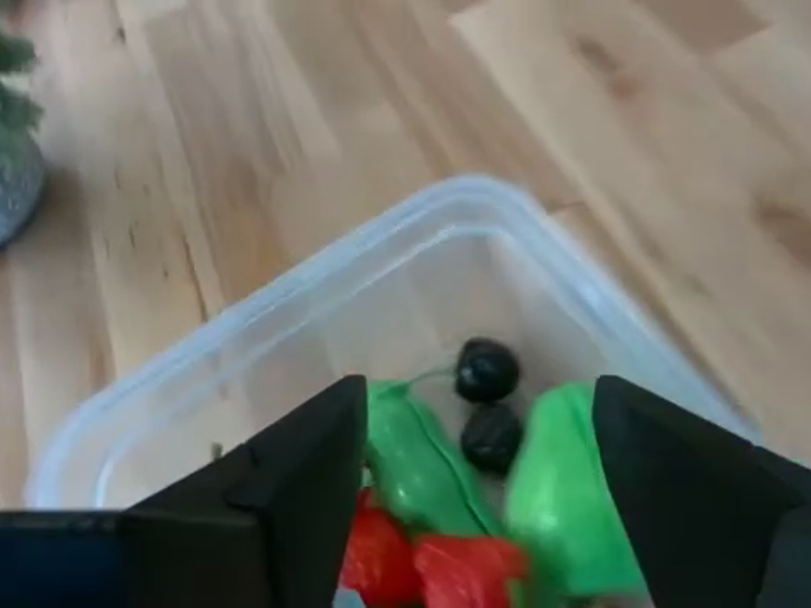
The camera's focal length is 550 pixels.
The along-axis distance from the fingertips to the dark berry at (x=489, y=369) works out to 8.0 centimetres.
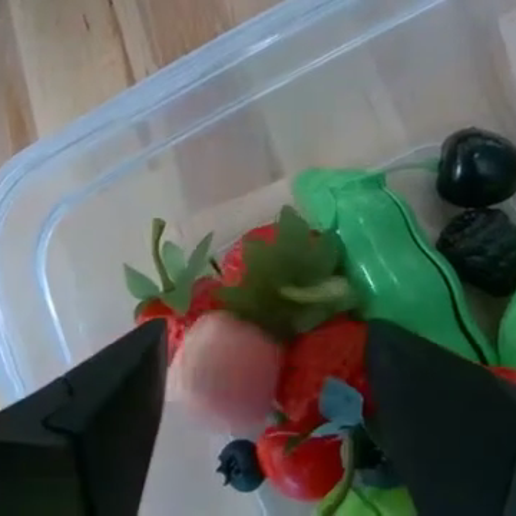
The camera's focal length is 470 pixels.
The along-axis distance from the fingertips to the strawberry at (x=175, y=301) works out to 2.2 centimetres.
